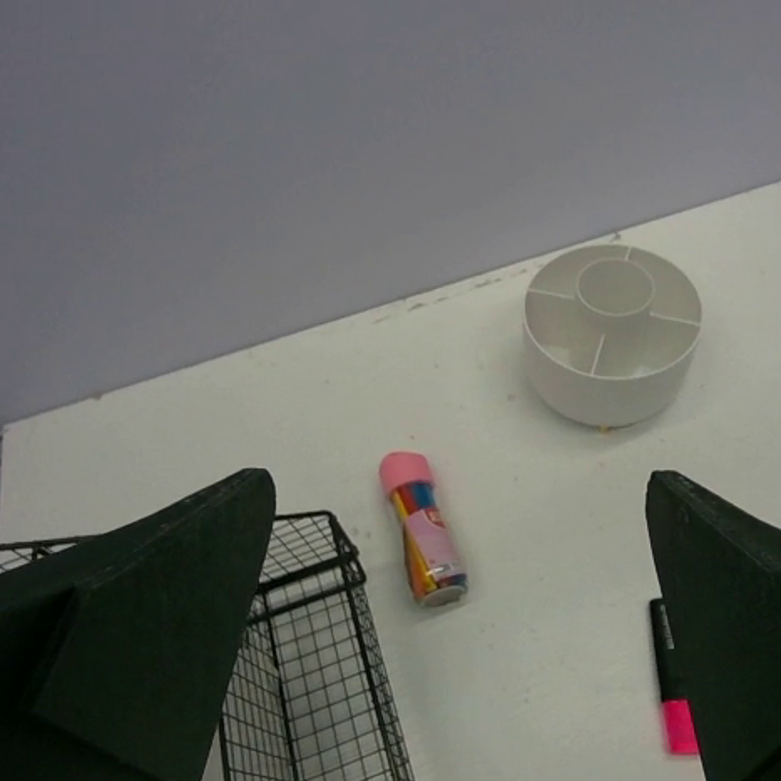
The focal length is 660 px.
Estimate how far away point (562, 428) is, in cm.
58.4
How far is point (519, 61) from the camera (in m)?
0.526
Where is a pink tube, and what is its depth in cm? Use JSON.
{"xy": [423, 539], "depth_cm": 48.9}
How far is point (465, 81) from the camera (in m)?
0.524
